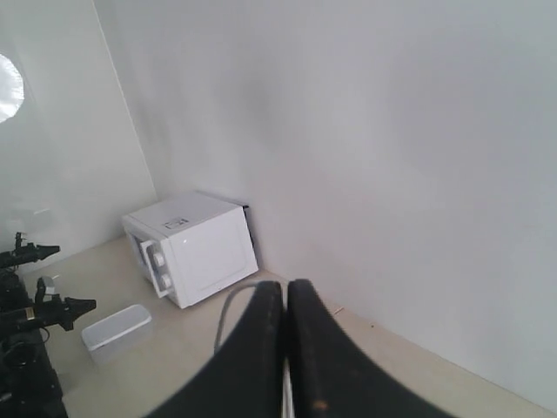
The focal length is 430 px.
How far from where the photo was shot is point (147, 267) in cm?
142.9

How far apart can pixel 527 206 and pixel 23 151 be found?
1.874 metres

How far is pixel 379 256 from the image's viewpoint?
957 millimetres

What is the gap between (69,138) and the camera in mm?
1908

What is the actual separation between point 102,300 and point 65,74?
0.987 metres

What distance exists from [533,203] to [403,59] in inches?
12.06

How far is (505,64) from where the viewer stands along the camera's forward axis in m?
0.603

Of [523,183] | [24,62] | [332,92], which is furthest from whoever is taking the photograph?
[24,62]

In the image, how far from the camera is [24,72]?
1780mm

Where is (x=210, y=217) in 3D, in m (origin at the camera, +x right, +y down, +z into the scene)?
(-0.211, 0.082, 1.353)

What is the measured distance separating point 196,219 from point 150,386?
0.499 metres

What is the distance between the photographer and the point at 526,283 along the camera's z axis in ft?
2.269

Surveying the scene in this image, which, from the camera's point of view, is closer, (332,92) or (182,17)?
(332,92)

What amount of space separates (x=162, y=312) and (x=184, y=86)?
74.5 centimetres

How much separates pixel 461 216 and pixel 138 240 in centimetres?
107.5

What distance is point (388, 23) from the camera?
732 mm

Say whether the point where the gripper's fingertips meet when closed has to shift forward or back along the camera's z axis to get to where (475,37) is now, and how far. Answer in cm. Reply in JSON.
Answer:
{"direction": "forward", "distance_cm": 50.3}

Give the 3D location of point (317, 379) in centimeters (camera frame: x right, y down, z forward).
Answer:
(0.7, 3.1, 7.2)

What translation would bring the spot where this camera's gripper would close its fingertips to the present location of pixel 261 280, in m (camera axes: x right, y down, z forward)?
(-0.052, 0.257, 1.273)

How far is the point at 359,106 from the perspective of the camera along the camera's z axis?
2.782ft

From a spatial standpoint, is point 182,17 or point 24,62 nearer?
point 182,17

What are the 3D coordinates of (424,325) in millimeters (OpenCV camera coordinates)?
(314, 286, 922)

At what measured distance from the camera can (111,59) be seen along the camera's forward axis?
1.949 m

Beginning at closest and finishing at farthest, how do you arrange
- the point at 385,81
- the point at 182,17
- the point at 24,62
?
the point at 385,81, the point at 182,17, the point at 24,62

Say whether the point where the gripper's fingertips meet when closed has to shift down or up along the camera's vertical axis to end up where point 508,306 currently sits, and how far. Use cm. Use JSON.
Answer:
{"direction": "down", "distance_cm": 16.1}

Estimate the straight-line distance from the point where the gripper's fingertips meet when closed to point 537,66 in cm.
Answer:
60.0
